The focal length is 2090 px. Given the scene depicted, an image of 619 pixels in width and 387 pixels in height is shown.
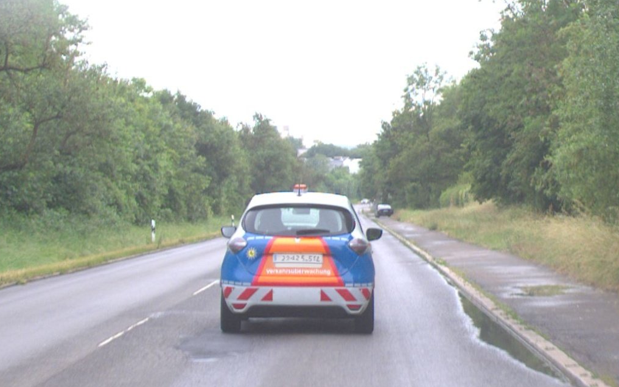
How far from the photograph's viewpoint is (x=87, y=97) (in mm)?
70569

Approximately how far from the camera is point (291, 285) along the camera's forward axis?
21.9m

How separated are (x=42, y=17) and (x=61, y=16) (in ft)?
2.16

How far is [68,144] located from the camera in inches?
2839

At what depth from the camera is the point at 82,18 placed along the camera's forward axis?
224ft

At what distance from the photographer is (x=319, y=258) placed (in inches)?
865

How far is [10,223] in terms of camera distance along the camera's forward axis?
200 ft

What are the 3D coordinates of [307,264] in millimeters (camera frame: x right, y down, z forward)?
(-24, 745, 21948)

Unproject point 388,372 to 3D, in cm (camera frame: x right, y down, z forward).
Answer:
(67, 151, 1770)

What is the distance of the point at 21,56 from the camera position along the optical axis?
69.4 meters

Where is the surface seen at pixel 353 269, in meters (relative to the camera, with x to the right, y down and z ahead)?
(0.51, 0.88, 24.18)

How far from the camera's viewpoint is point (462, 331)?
913 inches

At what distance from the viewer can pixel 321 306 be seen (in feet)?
72.0
